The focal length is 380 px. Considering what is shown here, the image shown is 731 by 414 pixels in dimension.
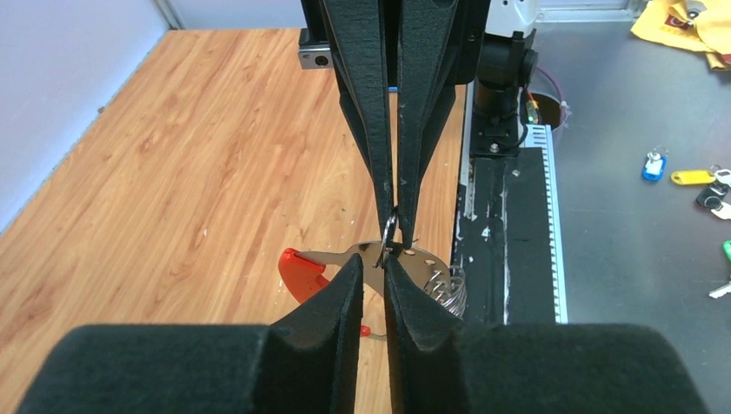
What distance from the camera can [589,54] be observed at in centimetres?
65.2

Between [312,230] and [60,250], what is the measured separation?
39.4 cm

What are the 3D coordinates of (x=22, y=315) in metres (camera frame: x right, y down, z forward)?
(-0.472, 0.149, 0.516)

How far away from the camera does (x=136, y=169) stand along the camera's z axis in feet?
2.131

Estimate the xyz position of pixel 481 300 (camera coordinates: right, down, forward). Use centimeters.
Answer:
(13.7, 11.0, 43.6)

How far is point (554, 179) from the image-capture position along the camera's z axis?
0.514 meters

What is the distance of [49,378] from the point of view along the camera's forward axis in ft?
0.105

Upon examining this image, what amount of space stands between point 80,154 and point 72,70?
0.171 m

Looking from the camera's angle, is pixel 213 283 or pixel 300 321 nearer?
pixel 300 321

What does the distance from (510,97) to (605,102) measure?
0.556 feet

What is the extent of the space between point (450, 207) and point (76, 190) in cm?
62.6

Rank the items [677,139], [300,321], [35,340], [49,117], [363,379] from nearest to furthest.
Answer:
[300,321] < [363,379] < [35,340] < [677,139] < [49,117]

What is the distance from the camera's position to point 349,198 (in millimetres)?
548

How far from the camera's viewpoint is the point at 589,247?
1.483 feet

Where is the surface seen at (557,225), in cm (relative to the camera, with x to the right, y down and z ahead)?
(24.6, 2.4, 47.4)

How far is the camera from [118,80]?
81.6 cm

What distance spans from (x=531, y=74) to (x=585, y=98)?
0.173 metres

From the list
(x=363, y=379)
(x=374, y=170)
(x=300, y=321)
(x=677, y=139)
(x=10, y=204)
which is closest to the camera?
(x=300, y=321)

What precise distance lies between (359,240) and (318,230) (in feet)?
0.202

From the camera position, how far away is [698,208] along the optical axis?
1.510ft

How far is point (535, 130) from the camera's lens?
0.570 meters

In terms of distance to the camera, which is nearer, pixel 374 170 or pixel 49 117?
pixel 374 170

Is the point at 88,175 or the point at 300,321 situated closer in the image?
the point at 300,321
